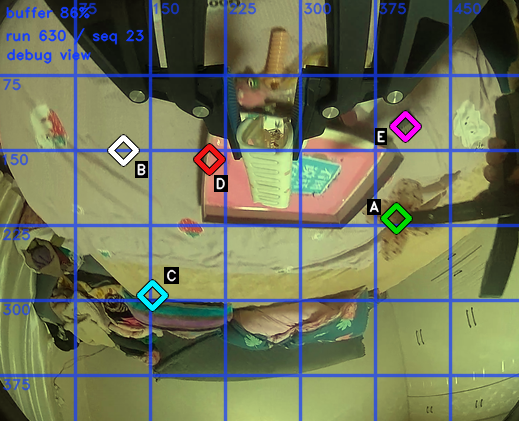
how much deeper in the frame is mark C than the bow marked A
69.7 cm
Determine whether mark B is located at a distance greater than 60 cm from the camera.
no
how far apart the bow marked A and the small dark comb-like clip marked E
14.9 cm
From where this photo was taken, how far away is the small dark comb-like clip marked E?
25.7 cm
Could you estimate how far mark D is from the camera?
30.4 cm
